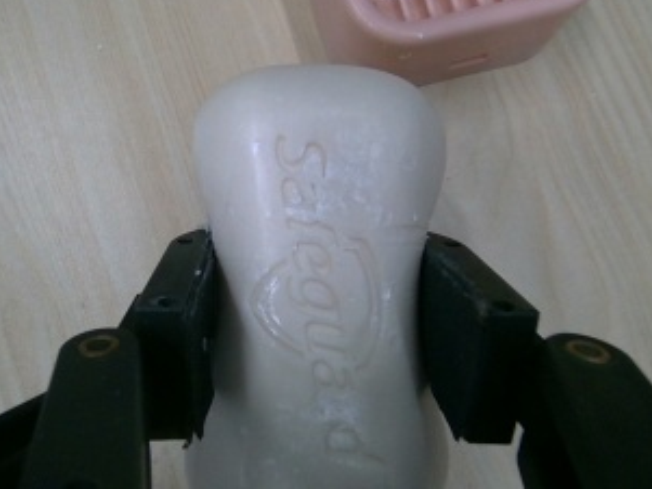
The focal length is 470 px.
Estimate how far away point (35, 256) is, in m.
0.165
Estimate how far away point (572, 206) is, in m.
0.170
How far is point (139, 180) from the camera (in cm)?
16.9
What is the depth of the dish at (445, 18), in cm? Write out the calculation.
Real span ≈ 8.0 cm
Edges: (319, 27), (559, 27)
Span in pixels = 559 − 319 = 240 px
Depth = focal length × real span ÷ span in pixels = 470 × 8.0 ÷ 240 = 15.7 cm
